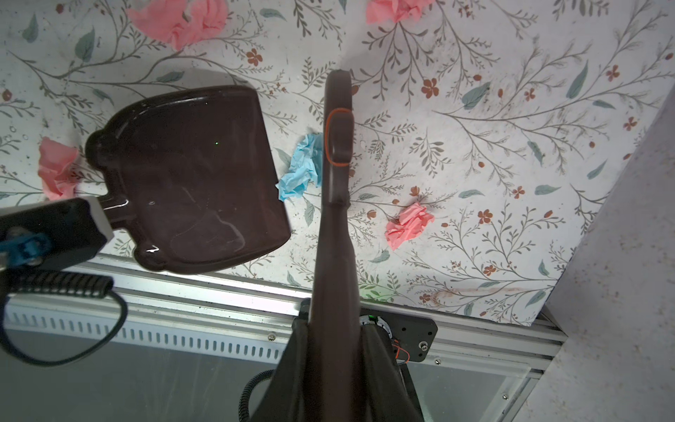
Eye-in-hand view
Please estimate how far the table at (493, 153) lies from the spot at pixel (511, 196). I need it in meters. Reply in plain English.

The real-world distance between the table at (493, 153) and the spot at pixel (511, 196) is approximately 0.059 m.

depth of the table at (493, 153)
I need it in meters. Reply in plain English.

The camera sees the table at (493, 153) at a depth of 0.270 m.

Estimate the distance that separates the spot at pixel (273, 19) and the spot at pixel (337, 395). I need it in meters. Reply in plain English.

The distance from the spot at pixel (273, 19) to the spot at pixel (337, 395) is 0.271 m.

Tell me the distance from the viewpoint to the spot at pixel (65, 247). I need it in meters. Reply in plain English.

The spot at pixel (65, 247) lies at roughly 0.129 m from the camera.

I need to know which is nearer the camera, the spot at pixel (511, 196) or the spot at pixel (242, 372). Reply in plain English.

In the depth comparison of the spot at pixel (511, 196) and the spot at pixel (242, 372), the closer one is the spot at pixel (511, 196).

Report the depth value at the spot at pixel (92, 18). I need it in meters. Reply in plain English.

The camera is separated from the spot at pixel (92, 18) by 0.215 m.

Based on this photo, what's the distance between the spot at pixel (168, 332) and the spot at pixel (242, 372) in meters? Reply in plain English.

The spot at pixel (168, 332) and the spot at pixel (242, 372) are 0.121 m apart.

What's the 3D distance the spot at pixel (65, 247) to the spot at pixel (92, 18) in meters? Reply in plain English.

The distance of the spot at pixel (65, 247) from the spot at pixel (92, 18) is about 0.214 m.

